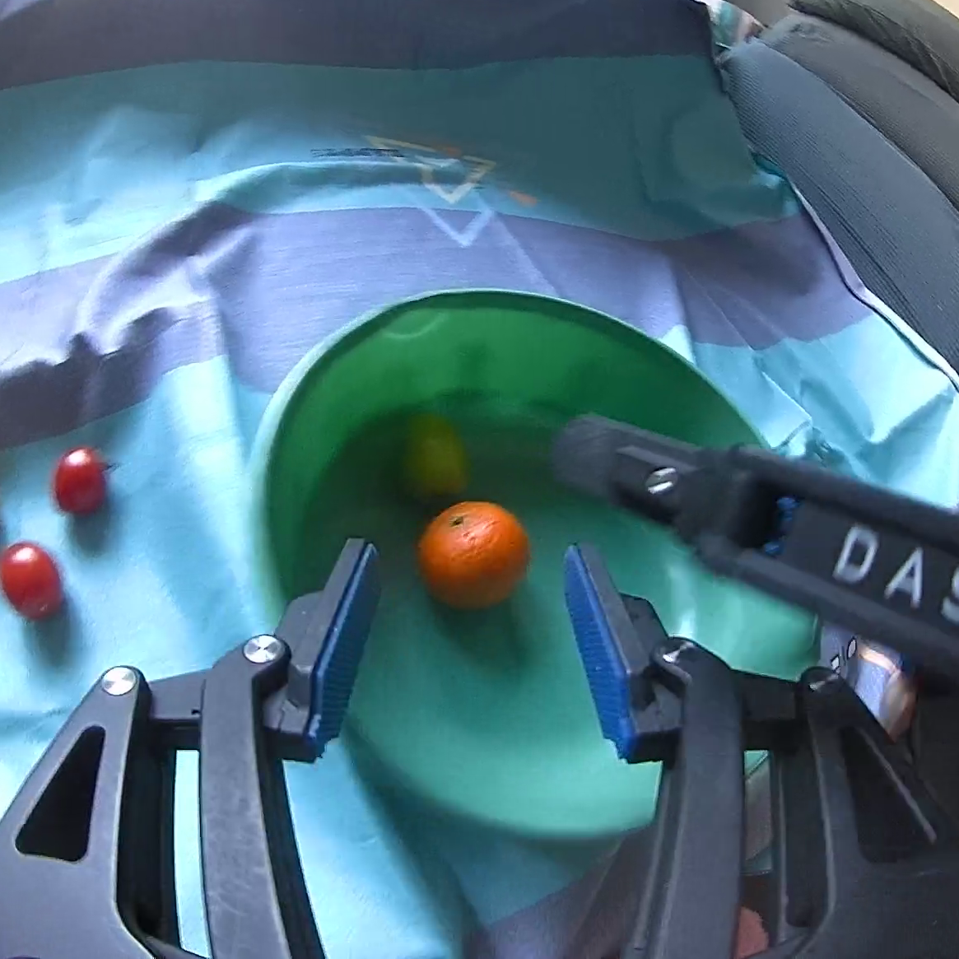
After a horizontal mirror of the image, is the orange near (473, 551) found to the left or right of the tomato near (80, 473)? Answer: left
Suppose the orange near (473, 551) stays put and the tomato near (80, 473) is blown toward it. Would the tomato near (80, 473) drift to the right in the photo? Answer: yes
